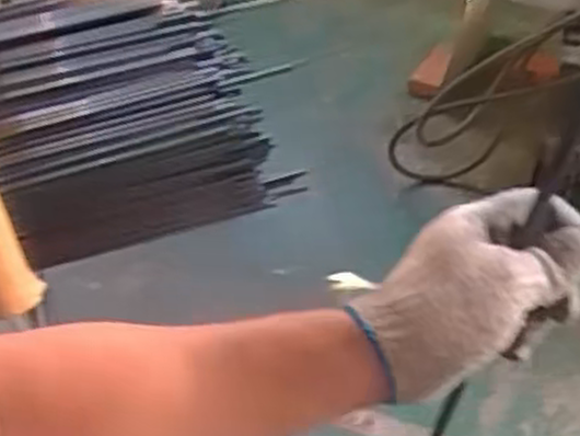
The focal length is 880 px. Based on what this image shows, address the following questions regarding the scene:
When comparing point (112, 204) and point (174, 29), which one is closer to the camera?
point (112, 204)

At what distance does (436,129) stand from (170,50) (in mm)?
882

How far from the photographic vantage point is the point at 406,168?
232.4 centimetres

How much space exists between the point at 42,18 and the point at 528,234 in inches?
52.66

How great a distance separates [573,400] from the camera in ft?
5.986

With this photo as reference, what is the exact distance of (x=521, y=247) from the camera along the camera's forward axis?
0.510 metres

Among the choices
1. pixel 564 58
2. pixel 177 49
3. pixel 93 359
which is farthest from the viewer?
pixel 564 58

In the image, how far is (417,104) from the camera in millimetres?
2625

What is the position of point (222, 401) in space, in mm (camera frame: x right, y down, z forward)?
(-37, 99, 473)

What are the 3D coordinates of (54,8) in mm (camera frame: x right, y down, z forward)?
(-452, -401, 1666)

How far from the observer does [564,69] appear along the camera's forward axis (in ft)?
6.917

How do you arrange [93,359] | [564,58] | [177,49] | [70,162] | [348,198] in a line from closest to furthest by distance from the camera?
1. [93,359]
2. [70,162]
3. [177,49]
4. [564,58]
5. [348,198]

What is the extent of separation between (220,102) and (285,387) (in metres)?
1.040

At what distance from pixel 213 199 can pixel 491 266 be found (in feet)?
3.170

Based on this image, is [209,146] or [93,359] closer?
[93,359]

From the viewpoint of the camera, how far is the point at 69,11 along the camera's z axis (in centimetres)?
164.8

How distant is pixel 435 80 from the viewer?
8.415 feet

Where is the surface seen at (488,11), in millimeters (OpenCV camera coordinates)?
(516, -536, 2305)

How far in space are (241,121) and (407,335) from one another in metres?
1.019

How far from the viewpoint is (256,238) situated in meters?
2.395

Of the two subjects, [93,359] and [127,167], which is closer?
[93,359]

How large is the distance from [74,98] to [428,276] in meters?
1.135

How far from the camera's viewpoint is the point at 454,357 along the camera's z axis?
475mm
